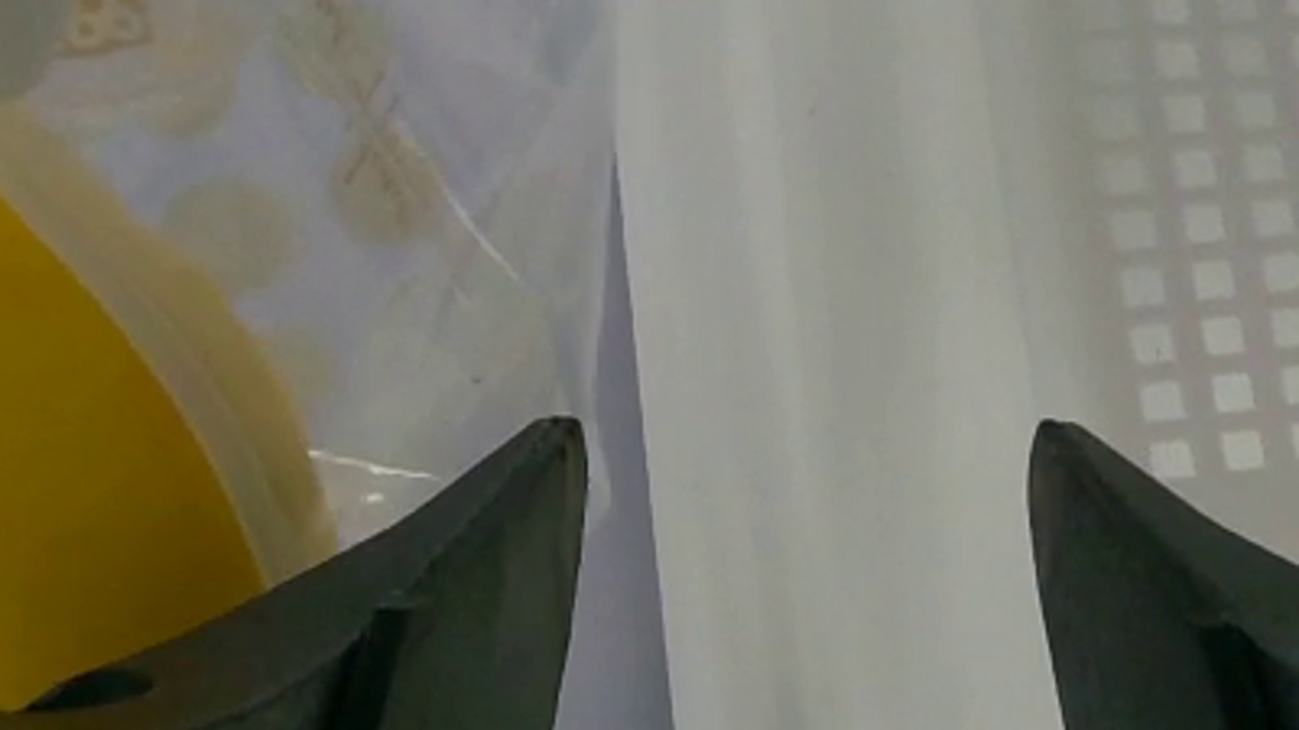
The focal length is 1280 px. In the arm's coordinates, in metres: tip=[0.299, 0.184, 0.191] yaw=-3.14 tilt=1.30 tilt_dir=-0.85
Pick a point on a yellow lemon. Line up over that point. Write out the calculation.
Yellow lemon: at (1, 514)
Spot straight below the gripper: (803, 448)
Error right in the image ≈ -0.002 m
Error up in the image ≈ 0.000 m
Image right, in the arm's axes = (cos(yaw), sin(yaw)) = (cos(-3.14), sin(-3.14)) = (-1.000, -0.002)
Image up, in the arm's axes = (-sin(yaw), cos(yaw)) = (0.002, -1.000)
Move = error right × image right + error up × image up = -0.002 × (-1.000, -0.002) + 0.000 × (0.002, -1.000) = (0.002, 0.000) m
New position = tip + move = (0.299, 0.184) + (0.002, 0.000) = (0.301, 0.184) m
Length of the move = √(0.002² + 0.000²) = 0.002 m
Lined up to begin with (within 0.02 m)? 0.002 < 0.02, so yes
